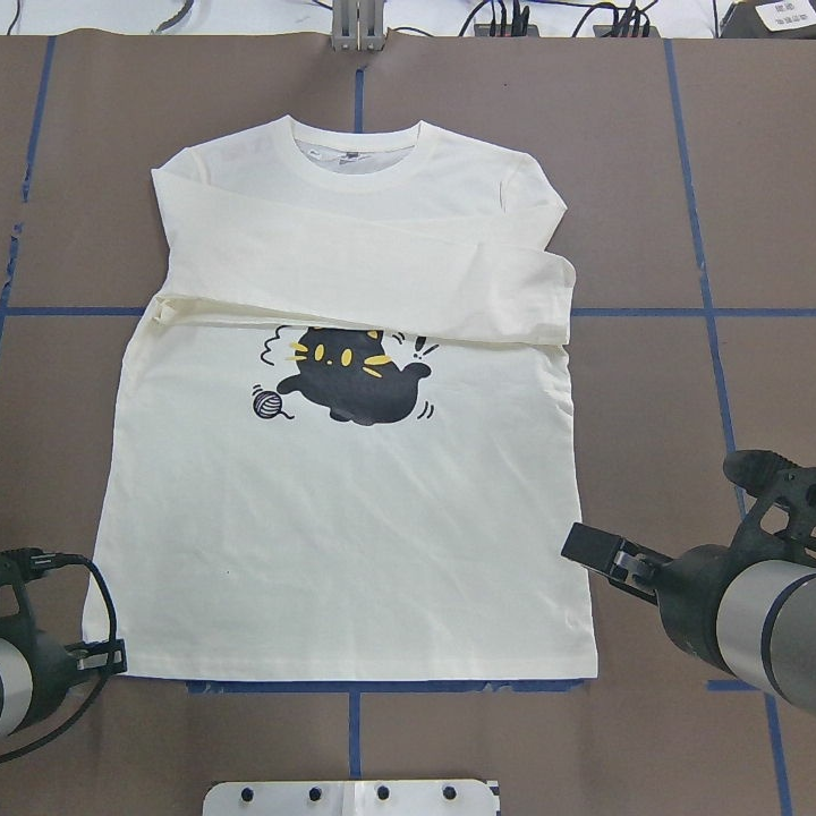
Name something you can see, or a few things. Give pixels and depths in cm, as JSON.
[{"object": "aluminium frame post", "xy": [357, 25], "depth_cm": 98.9}]
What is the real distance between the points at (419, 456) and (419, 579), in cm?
12.9
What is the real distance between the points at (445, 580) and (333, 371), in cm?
25.5
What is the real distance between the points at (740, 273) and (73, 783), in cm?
88.7
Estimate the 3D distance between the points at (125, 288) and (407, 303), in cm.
32.2
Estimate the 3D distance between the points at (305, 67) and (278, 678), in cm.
74.6
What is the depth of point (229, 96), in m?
1.006
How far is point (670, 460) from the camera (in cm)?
84.0
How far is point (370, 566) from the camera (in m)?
0.795
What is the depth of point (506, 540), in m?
0.807
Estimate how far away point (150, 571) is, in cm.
79.0
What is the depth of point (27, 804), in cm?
71.5
